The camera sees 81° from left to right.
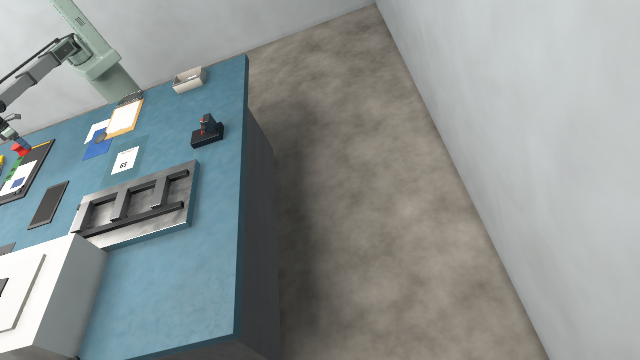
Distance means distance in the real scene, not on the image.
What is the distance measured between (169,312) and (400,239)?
121.2cm

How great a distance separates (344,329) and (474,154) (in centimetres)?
103.2

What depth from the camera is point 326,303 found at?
1933mm

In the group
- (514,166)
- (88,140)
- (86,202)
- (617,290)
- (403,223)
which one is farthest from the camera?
(88,140)

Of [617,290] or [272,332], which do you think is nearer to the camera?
[617,290]

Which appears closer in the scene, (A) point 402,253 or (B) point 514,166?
(B) point 514,166

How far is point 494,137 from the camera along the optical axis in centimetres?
134.1

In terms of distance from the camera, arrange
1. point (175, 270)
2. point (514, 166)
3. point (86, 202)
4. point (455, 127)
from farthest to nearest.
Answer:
point (455, 127)
point (86, 202)
point (175, 270)
point (514, 166)

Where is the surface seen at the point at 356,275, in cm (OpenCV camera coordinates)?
(19.3, 50.5, 197.6)

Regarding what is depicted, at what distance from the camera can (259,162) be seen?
2336 millimetres

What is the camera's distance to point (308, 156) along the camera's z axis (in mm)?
2652

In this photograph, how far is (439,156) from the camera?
2.29 m

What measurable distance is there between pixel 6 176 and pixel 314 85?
219.8 cm

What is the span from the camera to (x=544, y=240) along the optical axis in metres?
1.16

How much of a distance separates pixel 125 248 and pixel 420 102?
6.676ft

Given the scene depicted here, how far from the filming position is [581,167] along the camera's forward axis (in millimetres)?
818

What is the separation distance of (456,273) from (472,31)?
3.678 feet

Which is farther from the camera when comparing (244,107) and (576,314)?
(244,107)

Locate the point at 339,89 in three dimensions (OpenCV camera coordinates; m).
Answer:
(0.158, -0.731, 3.019)

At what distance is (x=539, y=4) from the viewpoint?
788 mm

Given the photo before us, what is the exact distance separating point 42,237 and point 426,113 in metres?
2.31

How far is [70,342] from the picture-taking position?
1290 mm

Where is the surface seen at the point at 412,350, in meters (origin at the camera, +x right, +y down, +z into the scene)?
(0.413, 0.762, 1.669)
